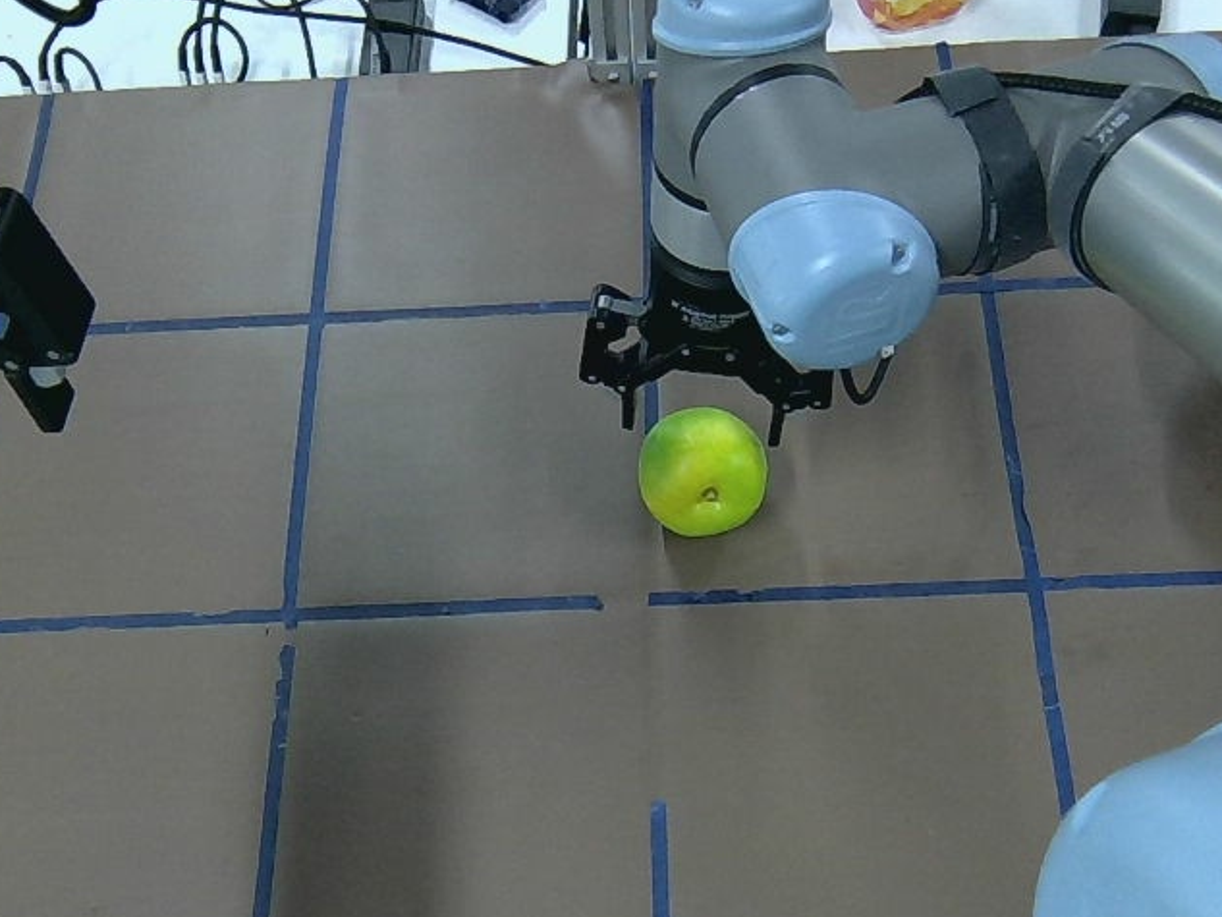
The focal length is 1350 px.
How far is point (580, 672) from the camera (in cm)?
86.8
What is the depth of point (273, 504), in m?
0.932
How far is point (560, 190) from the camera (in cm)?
103.3
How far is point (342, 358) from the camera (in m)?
0.981
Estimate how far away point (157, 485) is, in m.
0.942
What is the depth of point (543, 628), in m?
0.880
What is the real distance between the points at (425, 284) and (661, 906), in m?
0.492
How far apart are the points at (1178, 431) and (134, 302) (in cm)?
75.4
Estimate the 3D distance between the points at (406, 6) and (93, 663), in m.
0.684
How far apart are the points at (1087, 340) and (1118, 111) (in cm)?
44.8
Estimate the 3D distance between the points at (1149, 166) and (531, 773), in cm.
49.7
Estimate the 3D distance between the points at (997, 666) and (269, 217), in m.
0.639
